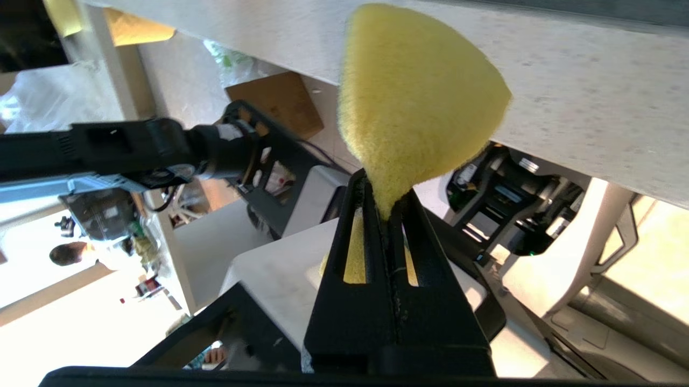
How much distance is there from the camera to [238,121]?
572mm

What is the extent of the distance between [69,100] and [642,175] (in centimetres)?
148.6

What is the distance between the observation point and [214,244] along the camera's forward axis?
1912mm

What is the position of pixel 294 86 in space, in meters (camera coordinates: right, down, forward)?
(-0.233, -0.502, 1.612)

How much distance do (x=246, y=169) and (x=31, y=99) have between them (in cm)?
102.1

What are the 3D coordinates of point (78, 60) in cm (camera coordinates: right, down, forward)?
(-82.8, -41.6, 107.2)

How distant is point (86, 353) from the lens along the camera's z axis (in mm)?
2795

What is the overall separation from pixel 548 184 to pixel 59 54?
151.7cm

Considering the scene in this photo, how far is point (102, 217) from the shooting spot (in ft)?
4.295

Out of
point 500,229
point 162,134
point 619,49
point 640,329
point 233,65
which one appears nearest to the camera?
point 619,49

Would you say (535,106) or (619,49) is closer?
(619,49)

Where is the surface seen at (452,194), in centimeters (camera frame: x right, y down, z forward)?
(33.7, 0.0, 108.9)

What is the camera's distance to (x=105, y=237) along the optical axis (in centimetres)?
135.8

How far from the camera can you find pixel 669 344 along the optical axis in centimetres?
101.5

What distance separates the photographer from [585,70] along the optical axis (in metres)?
0.233

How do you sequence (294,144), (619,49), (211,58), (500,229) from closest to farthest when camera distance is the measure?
(619,49) < (294,144) < (500,229) < (211,58)

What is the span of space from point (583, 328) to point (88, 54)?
67.79 inches

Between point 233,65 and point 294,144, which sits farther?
point 233,65

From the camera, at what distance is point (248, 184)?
1.921ft

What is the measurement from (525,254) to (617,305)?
15.07 inches

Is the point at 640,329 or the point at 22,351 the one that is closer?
the point at 640,329

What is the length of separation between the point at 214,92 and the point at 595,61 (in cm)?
231.8

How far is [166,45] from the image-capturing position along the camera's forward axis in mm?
2501
